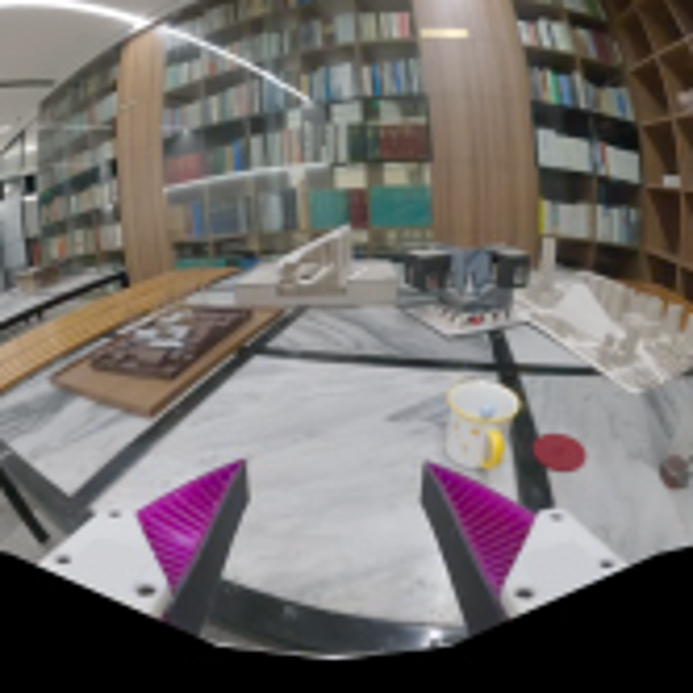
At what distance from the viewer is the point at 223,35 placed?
209.6 cm

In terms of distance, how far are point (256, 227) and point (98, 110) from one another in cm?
260.4

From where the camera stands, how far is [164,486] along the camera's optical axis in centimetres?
43.7

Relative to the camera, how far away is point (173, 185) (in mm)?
2757

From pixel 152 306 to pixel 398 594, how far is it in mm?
1528

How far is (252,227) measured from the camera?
8.986 ft

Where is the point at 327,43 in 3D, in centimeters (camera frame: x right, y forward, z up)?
(-11.8, 200.8, 224.3)

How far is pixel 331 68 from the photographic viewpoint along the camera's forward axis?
2.09m

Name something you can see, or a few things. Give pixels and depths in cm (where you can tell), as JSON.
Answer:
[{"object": "metal wire rack", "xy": [457, 281]}, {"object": "grey marbled table", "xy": [327, 427], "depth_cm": 57.2}]

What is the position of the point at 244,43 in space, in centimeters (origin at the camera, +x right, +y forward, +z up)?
(-81.8, 210.7, 246.5)

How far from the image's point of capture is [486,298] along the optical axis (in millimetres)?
966

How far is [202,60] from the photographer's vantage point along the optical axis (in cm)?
222.6

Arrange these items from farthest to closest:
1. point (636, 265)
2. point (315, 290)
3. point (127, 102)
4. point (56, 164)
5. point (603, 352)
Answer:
point (56, 164) → point (127, 102) → point (636, 265) → point (315, 290) → point (603, 352)

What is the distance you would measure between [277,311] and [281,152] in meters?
1.92

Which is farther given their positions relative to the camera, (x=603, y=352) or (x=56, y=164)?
(x=56, y=164)

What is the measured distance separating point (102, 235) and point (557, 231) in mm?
4294

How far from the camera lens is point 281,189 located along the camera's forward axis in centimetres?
255.6
